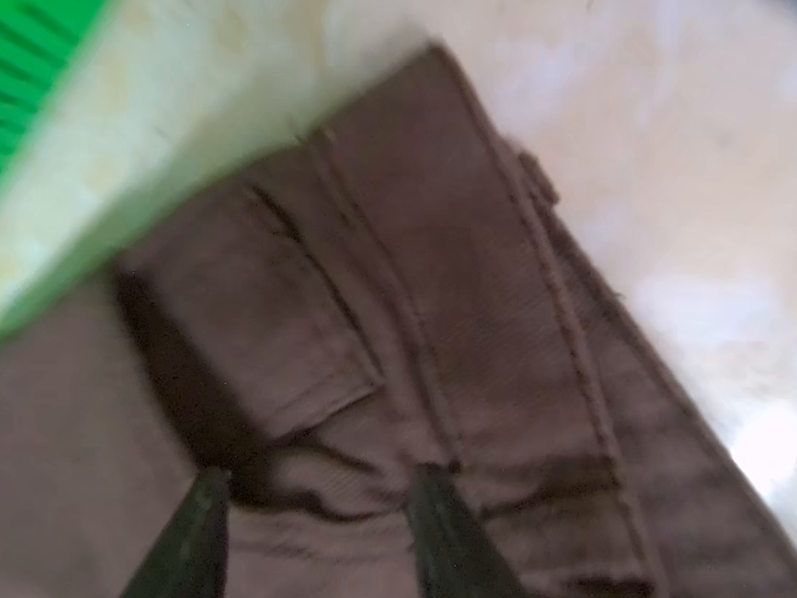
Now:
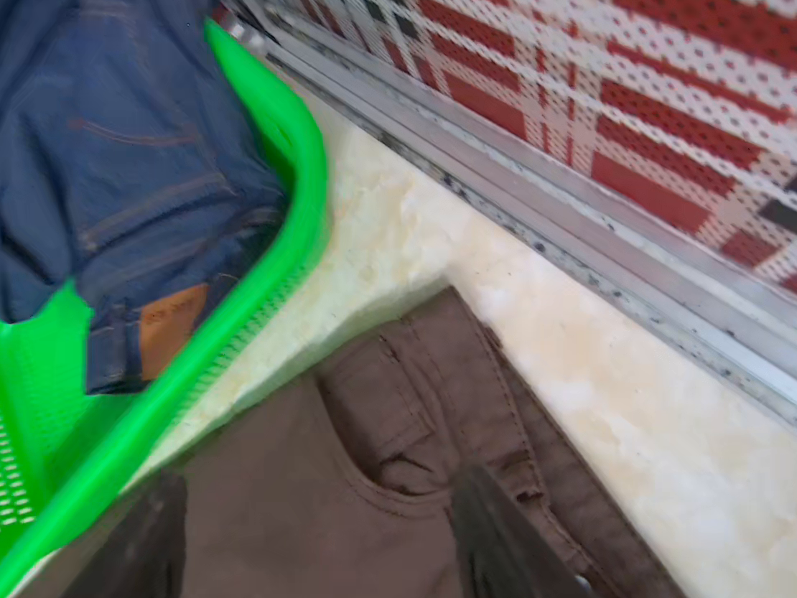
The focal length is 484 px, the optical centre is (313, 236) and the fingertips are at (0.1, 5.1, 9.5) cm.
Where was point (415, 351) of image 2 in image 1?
[337, 219]
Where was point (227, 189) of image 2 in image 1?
out of view
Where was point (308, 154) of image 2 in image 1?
out of view
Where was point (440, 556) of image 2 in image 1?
out of view
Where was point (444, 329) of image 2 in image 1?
[413, 164]
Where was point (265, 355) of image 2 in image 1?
[34, 222]
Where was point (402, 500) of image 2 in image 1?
[313, 528]
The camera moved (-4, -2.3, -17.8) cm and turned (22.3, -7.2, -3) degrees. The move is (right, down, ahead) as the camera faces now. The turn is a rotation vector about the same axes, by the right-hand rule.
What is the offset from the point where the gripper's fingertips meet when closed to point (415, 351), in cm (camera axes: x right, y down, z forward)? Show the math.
Same point in image 1: (337, 219)
Lens distortion: small, but non-square pixels can throw off triangulation
Depth ≈ 28.3 cm
Right of the camera ≈ 6.0 cm
Down from the camera ≈ 6.2 cm
From the fingertips = (right, down, depth) − fingertips = (6.0, 6.2, 28.3) − (0.1, 5.1, 9.5) = (5.9, 1.1, 18.8) cm
Between the fingers? no
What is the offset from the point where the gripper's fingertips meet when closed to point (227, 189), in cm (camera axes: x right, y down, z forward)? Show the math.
Same point in image 1: out of view, so can't triangulate
Depth ≈ 33.6 cm
Right of the camera ≈ -6.0 cm
Down from the camera ≈ -3.1 cm
From the fingertips = (right, down, depth) − fingertips = (-6.0, -3.1, 33.6) − (0.1, 5.1, 9.5) = (-6.1, -8.2, 24.1) cm
Between the fingers? no
